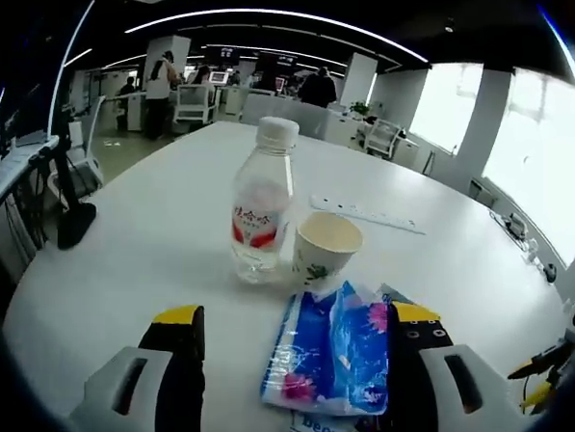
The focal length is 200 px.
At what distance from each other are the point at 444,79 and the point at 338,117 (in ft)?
8.162

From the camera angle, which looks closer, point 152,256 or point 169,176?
point 152,256

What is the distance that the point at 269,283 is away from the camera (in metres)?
0.234

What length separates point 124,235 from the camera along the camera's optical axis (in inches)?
9.07

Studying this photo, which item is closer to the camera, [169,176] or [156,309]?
[156,309]

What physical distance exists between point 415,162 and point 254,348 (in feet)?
12.431

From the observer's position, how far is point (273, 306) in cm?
20.9

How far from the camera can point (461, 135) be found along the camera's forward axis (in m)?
2.076

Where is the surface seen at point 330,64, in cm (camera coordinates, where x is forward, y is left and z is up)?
(443.4, -115.0, 423.1)

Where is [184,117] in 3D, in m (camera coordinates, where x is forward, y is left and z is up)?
(2.230, 1.379, 1.305)

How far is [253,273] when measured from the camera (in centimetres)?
21.6

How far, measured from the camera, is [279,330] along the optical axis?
0.613ft

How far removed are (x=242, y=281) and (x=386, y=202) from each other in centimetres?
41.9

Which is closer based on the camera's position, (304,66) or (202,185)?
(202,185)

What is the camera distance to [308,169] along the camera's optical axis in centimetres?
55.1

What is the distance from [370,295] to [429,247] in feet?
0.876

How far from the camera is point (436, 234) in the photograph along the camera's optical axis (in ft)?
1.362

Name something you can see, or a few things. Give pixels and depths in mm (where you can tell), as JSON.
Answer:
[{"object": "paper cup", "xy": [325, 250], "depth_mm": 182}, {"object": "black stand", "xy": [74, 220]}, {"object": "white power strip", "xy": [365, 213], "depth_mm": 415}, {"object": "white table", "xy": [156, 250], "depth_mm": 230}, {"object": "clear water bottle", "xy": [259, 208]}]
